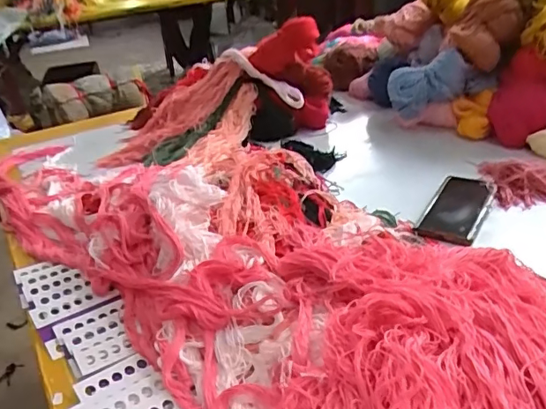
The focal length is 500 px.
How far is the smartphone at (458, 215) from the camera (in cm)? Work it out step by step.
Edges: (472, 178), (441, 241)
Actual span parallel to the image plane ≈ 9.6 cm
Span in pixels = √((472 - 441)² + (241 - 178)²) = 70 px
Distance = focal length × actual span / span in pixels = 500 × 9.6 / 70 = 68.6 cm
